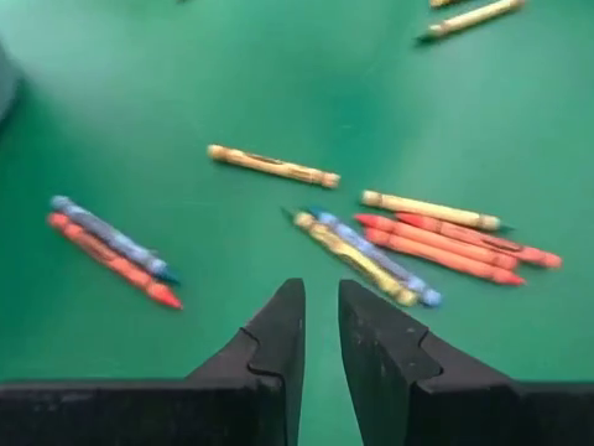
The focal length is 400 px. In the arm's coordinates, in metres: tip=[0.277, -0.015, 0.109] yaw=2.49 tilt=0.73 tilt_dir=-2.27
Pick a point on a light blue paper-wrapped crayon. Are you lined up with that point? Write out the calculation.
Light blue paper-wrapped crayon: pixel (97, 227)
Where the gripper would land if lowered vertically: (297, 340)
Offset right in the picture ≈ -0.113 m
Offset up in the picture ≈ 0.062 m
Picture right, in the arm's axes = (cos(yaw), sin(yaw)) = (cos(2.49), sin(2.49)) = (-0.795, 0.606)
Picture up, in the arm's axes = (-sin(yaw), cos(yaw)) = (-0.606, -0.795)
Move = offset right · picture right + offset up · picture up = -0.113 · (-0.795, 0.606) + 0.062 · (-0.606, -0.795) = (0.052, -0.118) m
Target = tip + move = (0.277, -0.015) + (0.052, -0.118) = (0.329, -0.133) m
Distance to move = √(0.052² + (-0.118)²) = 0.129 m
Lined up (within 0.02 m)? 0.129 ≥ 0.02, so no
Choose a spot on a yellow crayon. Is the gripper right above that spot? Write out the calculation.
Yellow crayon: pixel (223, 154)
Where the gripper would land if lowered vertically: (297, 340)
Offset right in the picture ≈ -0.044 m
Offset up in the picture ≈ 0.110 m
Picture right, in the arm's axes = (cos(yaw), sin(yaw)) = (cos(2.49), sin(2.49)) = (-0.795, 0.606)
Picture up, in the arm's axes = (-sin(yaw), cos(yaw)) = (-0.606, -0.795)
Move = offset right · picture right + offset up · picture up = -0.044 · (-0.795, 0.606) + 0.110 · (-0.606, -0.795) = (-0.032, -0.114) m
Target = tip + move = (0.277, -0.015) + (-0.032, -0.114) = (0.245, -0.129) m
Distance to move = √((-0.032)² + (-0.114)²) = 0.118 m
Lined up (within 0.02 m)? 0.118 ≥ 0.02, so no
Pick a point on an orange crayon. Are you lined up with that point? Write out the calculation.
Orange crayon: pixel (527, 254)
Where the gripper would land if lowered vertically: (297, 340)
Offset right in the picture ≈ 0.132 m
Offset up in the picture ≈ 0.046 m
Picture right, in the arm's axes = (cos(yaw), sin(yaw)) = (cos(2.49), sin(2.49)) = (-0.795, 0.606)
Picture up, in the arm's axes = (-sin(yaw), cos(yaw)) = (-0.606, -0.795)
Move = offset right · picture right + offset up · picture up = 0.132 · (-0.795, 0.606) + 0.046 · (-0.606, -0.795) = (-0.133, 0.043) m
Target = tip + move = (0.277, -0.015) + (-0.133, 0.043) = (0.144, 0.028) m
Distance to move = √((-0.133)² + 0.043²) = 0.140 m
Lined up (within 0.02 m)? 0.140 ≥ 0.02, so no
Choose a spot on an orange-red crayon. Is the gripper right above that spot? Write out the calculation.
Orange-red crayon: pixel (156, 290)
Where the gripper would land if lowered vertically: (297, 340)
Offset right in the picture ≈ -0.075 m
Offset up in the picture ≈ 0.026 m
Picture right, in the arm's axes = (cos(yaw), sin(yaw)) = (cos(2.49), sin(2.49)) = (-0.795, 0.606)
Picture up, in the arm's axes = (-sin(yaw), cos(yaw)) = (-0.606, -0.795)
Move = offset right · picture right + offset up · picture up = -0.075 · (-0.795, 0.606) + 0.026 · (-0.606, -0.795) = (0.044, -0.066) m
Target = tip + move = (0.277, -0.015) + (0.044, -0.066) = (0.321, -0.081) m
Distance to move = √(0.044² + (-0.066)²) = 0.079 m
Lined up (within 0.02 m)? 0.079 ≥ 0.02, so no
